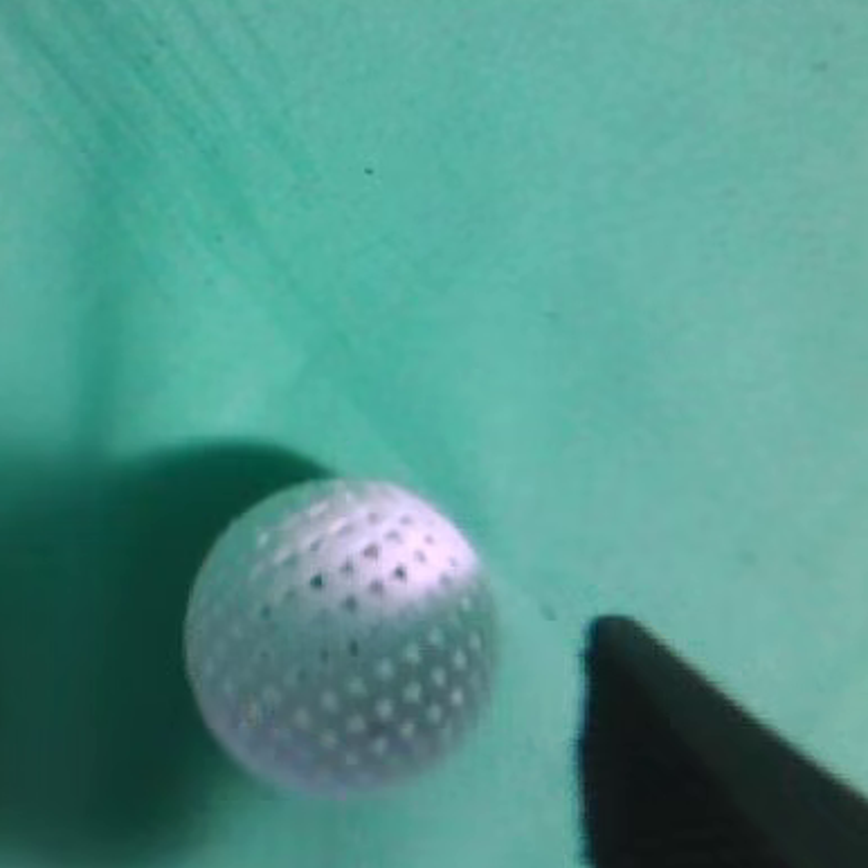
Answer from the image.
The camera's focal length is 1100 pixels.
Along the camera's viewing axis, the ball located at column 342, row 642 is 13.5 cm out.
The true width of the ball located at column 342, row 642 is 4.1 cm.
